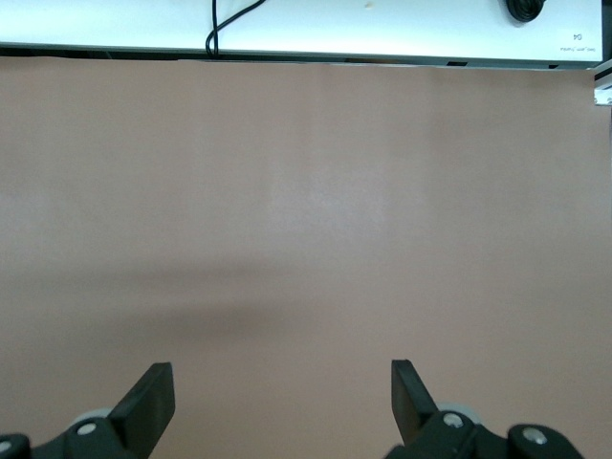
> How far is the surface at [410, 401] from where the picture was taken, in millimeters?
119 mm
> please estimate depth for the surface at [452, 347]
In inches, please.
24.9 in
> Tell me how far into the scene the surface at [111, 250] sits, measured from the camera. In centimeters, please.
58.9 cm
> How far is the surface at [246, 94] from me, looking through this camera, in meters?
0.611 m
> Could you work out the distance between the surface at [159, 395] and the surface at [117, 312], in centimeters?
52.3 cm
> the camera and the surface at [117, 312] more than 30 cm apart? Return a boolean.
true
